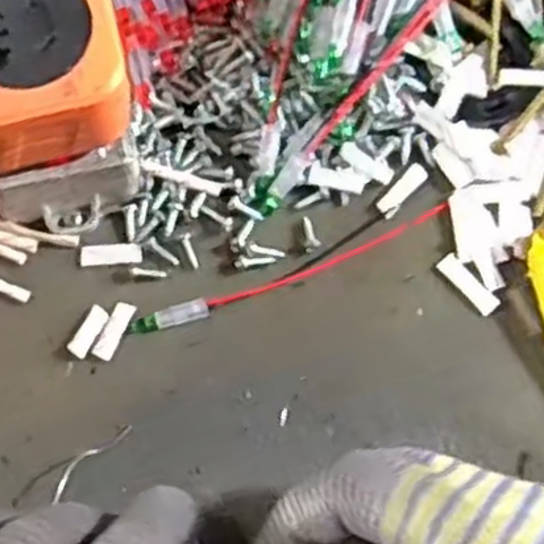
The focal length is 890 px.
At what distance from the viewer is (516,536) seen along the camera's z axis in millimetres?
222

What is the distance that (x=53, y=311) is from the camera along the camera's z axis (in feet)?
1.028

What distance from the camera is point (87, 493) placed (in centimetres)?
28.9

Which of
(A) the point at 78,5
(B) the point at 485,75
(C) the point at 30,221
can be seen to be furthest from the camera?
(B) the point at 485,75

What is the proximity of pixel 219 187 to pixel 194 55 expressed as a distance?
52mm

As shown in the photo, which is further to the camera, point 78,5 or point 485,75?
point 485,75

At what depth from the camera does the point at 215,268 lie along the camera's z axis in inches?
12.86

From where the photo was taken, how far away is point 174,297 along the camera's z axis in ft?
1.047

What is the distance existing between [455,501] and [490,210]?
14.8cm

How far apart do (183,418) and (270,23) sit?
0.483ft

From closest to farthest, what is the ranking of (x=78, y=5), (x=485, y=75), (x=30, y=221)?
(x=78, y=5)
(x=30, y=221)
(x=485, y=75)

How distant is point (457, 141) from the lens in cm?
35.4

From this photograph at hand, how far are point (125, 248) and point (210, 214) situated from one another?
3.4 cm

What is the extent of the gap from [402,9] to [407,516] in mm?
200

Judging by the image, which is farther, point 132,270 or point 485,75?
point 485,75

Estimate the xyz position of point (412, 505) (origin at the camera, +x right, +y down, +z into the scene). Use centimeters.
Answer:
(3.6, 6.0, 23.1)

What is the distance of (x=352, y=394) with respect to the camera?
0.320 metres

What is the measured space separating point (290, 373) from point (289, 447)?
0.027 metres

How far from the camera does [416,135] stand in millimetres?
355

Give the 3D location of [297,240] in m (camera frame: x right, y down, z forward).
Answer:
(0.008, -0.011, 0.336)

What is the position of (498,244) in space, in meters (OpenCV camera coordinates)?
(0.081, -0.009, 0.345)

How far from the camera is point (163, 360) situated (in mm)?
313

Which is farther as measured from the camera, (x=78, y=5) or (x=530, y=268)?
(x=530, y=268)
